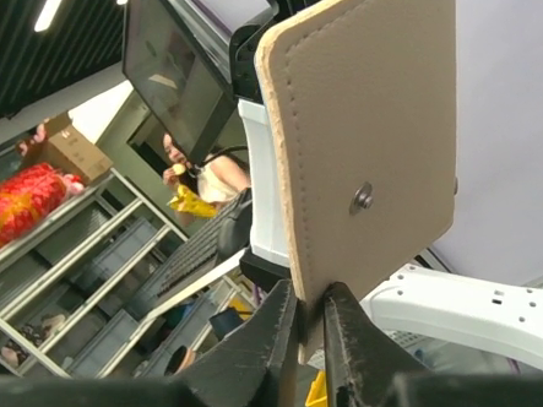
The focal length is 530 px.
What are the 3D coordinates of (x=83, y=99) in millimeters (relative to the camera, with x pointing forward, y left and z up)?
(4582, 1539, 854)

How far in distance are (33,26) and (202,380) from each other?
4.205m

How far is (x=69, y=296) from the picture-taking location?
4001 millimetres

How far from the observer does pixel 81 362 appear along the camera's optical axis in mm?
3697

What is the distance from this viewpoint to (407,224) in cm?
15.9

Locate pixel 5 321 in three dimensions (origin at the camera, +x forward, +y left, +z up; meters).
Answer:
(3.618, 1.743, -0.784)

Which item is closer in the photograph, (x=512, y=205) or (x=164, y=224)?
(x=512, y=205)

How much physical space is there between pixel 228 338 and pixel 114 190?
14.917 ft

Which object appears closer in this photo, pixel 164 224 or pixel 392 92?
pixel 392 92

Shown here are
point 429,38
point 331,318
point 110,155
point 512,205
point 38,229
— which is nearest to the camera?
point 331,318

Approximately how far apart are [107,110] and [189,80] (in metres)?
4.140

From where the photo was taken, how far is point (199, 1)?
757 mm

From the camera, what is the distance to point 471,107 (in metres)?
0.674

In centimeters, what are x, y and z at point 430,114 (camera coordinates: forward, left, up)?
(14.8, -4.5, 2.5)

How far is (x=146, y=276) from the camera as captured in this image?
427.0 centimetres

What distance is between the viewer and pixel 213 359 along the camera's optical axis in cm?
8.9

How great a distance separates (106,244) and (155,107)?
3.646 m

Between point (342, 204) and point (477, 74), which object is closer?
point (342, 204)

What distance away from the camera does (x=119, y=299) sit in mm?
4094

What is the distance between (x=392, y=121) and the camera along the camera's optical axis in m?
0.136

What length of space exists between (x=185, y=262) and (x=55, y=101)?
4112mm

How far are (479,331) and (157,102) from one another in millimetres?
603

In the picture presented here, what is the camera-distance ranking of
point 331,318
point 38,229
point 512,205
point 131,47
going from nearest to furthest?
1. point 331,318
2. point 512,205
3. point 131,47
4. point 38,229
